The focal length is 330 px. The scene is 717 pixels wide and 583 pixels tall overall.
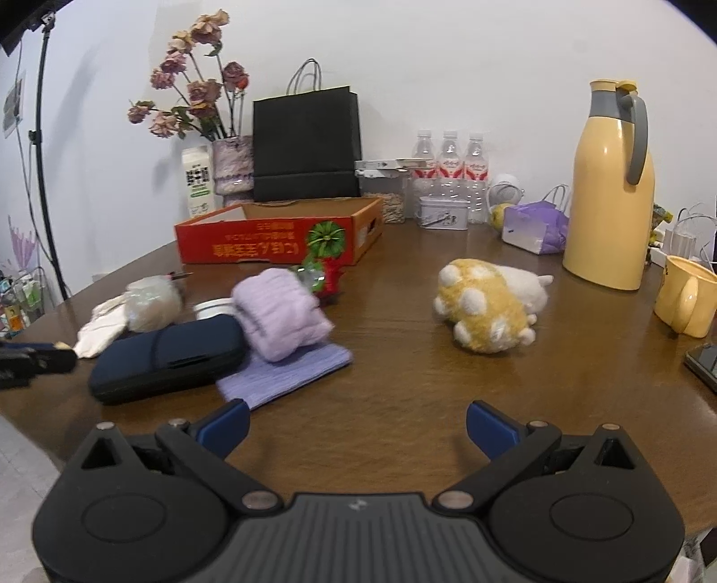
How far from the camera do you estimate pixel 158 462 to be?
0.074 metres

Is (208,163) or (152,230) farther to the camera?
(152,230)

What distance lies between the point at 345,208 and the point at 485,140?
1.318 ft

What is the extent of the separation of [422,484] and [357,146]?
29.07 inches

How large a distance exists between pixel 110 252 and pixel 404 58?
1262 mm

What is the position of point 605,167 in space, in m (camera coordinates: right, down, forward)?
(0.334, -0.212, 0.323)

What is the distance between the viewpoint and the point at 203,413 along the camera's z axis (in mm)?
208

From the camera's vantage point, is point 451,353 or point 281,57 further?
point 281,57

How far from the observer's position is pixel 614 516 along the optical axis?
40 mm

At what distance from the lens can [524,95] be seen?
0.604 m

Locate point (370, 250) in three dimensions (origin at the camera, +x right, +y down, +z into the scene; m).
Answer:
(0.017, -0.117, 0.531)

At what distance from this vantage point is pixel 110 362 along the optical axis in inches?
8.55

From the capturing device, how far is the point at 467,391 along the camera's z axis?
0.223 m

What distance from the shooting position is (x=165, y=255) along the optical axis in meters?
0.618

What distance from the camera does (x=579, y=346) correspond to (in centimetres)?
26.3

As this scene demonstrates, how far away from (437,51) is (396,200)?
0.419 metres

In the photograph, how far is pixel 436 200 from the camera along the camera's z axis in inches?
26.01

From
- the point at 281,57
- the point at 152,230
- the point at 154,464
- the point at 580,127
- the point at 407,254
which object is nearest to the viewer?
the point at 154,464

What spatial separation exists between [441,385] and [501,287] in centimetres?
9.4

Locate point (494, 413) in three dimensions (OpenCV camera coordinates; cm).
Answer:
(4.9, 3.3, 11.2)

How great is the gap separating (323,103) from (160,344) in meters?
0.642

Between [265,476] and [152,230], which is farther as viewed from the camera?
[152,230]

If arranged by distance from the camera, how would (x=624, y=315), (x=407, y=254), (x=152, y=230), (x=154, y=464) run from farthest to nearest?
1. (x=152, y=230)
2. (x=407, y=254)
3. (x=624, y=315)
4. (x=154, y=464)
